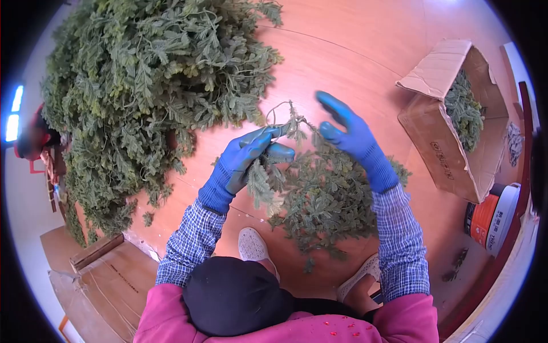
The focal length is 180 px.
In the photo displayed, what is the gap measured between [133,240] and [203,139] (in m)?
0.781

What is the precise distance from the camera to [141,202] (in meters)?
0.637

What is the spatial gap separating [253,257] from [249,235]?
0.241 ft

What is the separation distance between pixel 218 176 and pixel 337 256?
0.455 metres

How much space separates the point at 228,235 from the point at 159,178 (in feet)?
1.122

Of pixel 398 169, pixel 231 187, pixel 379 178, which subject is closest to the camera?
pixel 379 178

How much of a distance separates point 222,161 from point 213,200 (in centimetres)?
7.0

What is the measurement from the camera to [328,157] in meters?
0.439

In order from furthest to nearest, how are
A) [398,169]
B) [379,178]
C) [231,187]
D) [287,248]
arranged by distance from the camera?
[287,248], [398,169], [231,187], [379,178]

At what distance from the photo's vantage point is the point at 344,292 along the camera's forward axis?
1.511ft

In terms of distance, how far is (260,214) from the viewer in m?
0.526

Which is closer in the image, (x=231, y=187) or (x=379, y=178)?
(x=379, y=178)

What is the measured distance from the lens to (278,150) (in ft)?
0.982

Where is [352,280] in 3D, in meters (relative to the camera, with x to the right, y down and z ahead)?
(0.262, 0.371, 0.475)

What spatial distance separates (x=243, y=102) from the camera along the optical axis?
1.377 feet

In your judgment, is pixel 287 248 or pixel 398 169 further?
pixel 287 248

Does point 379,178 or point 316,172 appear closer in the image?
point 379,178

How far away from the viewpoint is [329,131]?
0.244 meters

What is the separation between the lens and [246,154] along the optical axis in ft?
0.885

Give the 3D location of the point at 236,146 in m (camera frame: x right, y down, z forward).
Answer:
(-0.067, -0.042, 0.290)

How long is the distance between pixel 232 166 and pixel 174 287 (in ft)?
0.734

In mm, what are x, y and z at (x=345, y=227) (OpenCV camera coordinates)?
(180, 144, 415)

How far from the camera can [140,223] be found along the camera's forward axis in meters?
0.657
